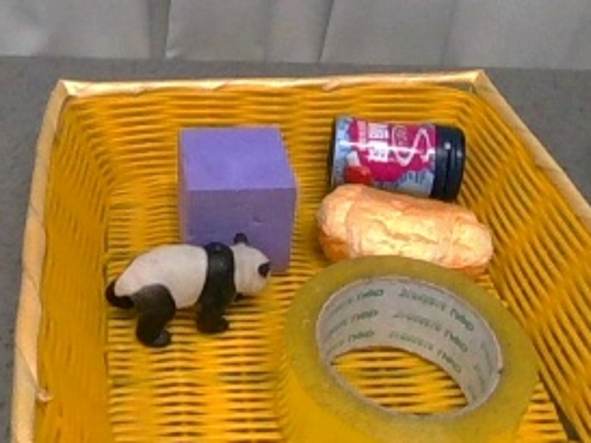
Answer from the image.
Query: Estimate, in the real 3D scene, the distance from the spot at (87, 314) to the spot at (384, 3). In mm, please.
Result: 369
Query: I need the depth offset of the spot at (384, 3) relative to the spot at (87, 314), please. In mm, please.
Result: 242
Query: Of the spot at (143, 325) and the spot at (464, 126), which one is farther from the camera?
Result: spot at (464, 126)
